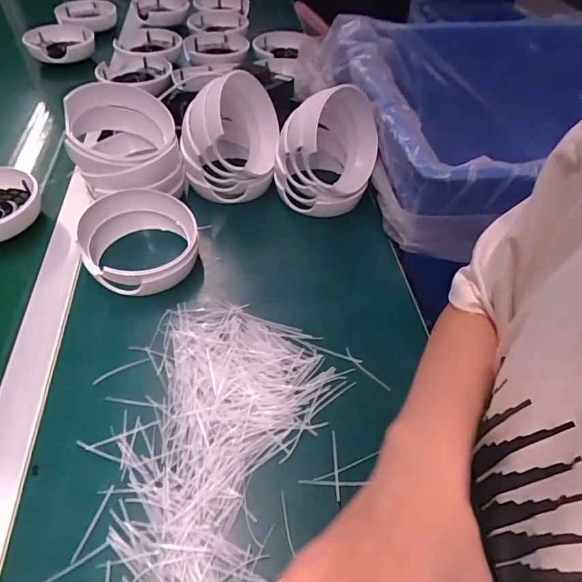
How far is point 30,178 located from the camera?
0.52m

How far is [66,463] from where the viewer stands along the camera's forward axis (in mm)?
334

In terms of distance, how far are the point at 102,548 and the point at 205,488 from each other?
2.97 inches

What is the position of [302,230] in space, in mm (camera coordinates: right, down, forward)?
(14, -74, 533)

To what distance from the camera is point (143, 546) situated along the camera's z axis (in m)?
0.30

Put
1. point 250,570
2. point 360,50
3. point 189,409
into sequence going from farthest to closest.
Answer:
point 360,50 → point 189,409 → point 250,570

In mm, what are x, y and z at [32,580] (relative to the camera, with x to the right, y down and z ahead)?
(-168, 188, 286)

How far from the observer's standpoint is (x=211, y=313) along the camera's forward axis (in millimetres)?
435

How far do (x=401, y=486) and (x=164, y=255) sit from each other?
39.2 centimetres

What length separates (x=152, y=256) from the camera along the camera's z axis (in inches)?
20.99

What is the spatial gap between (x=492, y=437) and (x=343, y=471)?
115 mm

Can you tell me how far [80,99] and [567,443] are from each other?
569mm

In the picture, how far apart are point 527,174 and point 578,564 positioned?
346mm

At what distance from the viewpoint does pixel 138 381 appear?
1.264 feet

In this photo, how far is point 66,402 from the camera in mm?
366

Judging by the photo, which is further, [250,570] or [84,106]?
[84,106]

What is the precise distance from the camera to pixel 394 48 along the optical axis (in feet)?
2.34

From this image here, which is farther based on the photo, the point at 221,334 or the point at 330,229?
the point at 330,229

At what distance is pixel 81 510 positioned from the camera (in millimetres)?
312

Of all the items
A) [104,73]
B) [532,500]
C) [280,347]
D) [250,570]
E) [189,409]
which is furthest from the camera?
[104,73]

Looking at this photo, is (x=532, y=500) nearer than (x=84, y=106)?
Yes

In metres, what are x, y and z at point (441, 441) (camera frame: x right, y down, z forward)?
(0.090, 0.090, 0.263)

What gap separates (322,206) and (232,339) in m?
0.21
